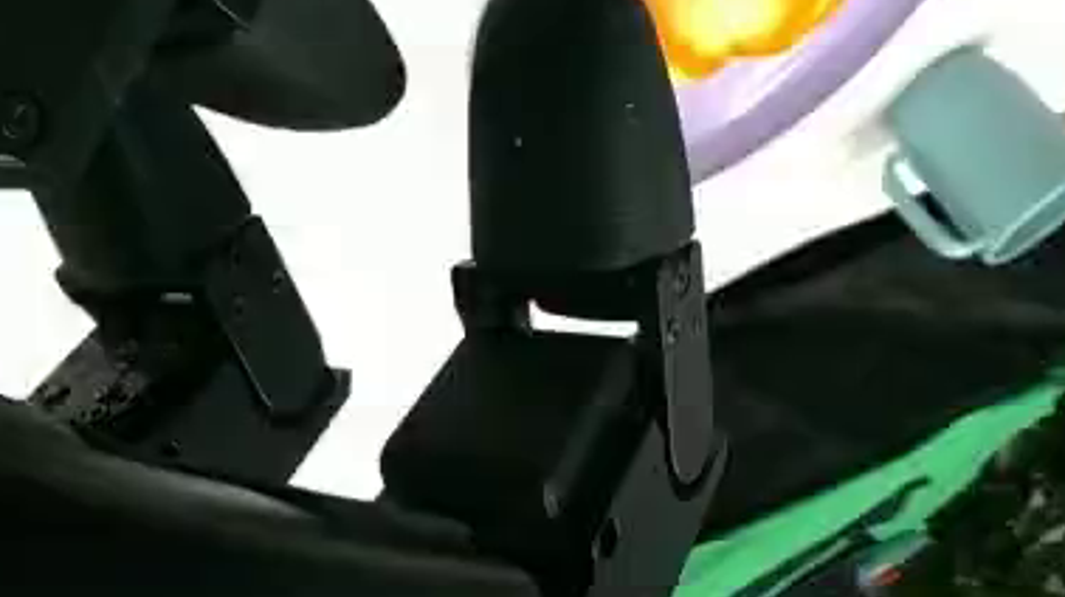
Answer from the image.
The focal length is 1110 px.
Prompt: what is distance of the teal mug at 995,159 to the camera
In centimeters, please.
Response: approx. 55 centimeters

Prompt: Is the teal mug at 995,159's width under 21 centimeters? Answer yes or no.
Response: yes

